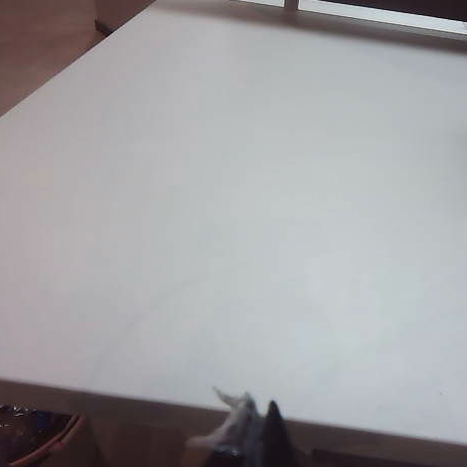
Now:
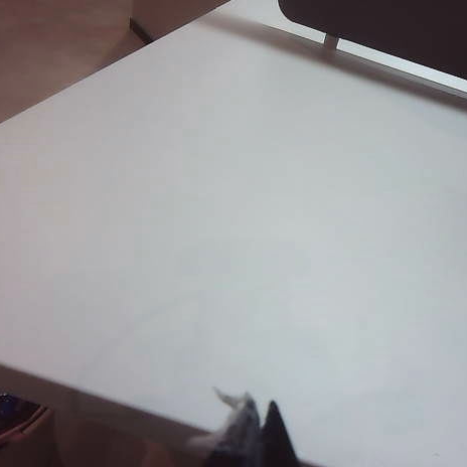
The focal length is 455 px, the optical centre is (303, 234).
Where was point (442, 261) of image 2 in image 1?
[429, 204]
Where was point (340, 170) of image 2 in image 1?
[316, 132]
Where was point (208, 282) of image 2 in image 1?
[195, 265]
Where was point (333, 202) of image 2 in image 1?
[312, 165]
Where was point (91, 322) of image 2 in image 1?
[83, 323]
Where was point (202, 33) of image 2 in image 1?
[158, 18]
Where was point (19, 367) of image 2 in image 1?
[19, 377]
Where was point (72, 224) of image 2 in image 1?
[52, 232]
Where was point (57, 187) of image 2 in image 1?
[32, 198]
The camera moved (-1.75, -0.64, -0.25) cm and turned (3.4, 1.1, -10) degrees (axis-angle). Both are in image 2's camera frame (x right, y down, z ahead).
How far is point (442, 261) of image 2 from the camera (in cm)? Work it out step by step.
Match in image 1: (429, 204)
Lens distortion: small
With the camera's turn undone = (429, 204) rotated by (-3.4, -1.1, 10) degrees = (421, 252)
Disparity in x = 421 - 442 = -21 px
Pixels from centre = 421 - 303 = 118 px
Depth = (focal length * move right - pixels from centre * move ahead) / disparity = (455 * (-1.75) - 118 * (-0.25)) / (-21) = (-796.25 - (-29.5)) / (-21) = -766.75 / (-21) = 36.5 cm
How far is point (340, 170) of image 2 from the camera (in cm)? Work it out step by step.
Match in image 1: (316, 132)
Lens distortion: small
With the camera's turn undone = (316, 132) rotated by (-3.4, -1.1, 10) degrees = (322, 163)
Disparity in x = 322 - 340 = -18 px
Pixels from centre = 322 - 303 = 19 px
Depth = (focal length * move right - pixels from centre * move ahead) / disparity = (455 * (-1.75) - 19 * (-0.25)) / (-18) = (-796.25 - (-4.75)) / (-18) = -791.5 / (-18) = 44.0 cm
